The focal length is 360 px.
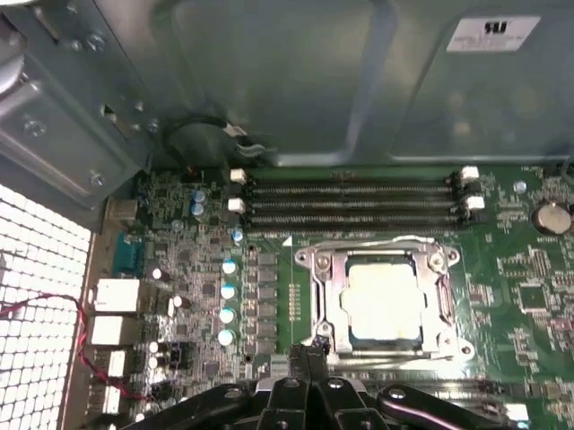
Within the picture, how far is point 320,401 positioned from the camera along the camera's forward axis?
0.336 ft

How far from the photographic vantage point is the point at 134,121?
18.5 centimetres

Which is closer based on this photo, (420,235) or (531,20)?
(531,20)

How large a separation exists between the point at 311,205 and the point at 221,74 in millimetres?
102

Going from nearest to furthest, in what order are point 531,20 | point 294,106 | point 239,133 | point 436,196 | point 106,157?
point 531,20, point 106,157, point 294,106, point 239,133, point 436,196

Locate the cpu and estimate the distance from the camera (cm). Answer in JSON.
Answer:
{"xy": [385, 298], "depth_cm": 20.9}

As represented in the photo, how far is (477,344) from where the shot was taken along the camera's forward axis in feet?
0.679

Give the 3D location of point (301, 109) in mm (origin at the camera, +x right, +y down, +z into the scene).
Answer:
(9, -60, 193)

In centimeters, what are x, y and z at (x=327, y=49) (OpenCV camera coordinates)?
(1.8, -7.3, 15.2)

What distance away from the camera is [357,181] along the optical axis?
0.787 ft

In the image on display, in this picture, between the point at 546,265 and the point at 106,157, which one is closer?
the point at 106,157

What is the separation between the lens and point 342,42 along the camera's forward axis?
5.85 inches

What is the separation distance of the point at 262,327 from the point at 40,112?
0.492ft

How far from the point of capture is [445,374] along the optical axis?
0.659 feet

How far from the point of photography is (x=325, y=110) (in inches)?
7.59

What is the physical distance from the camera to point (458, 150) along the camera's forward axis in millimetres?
229

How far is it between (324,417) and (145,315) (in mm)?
155

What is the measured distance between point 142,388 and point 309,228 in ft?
0.452
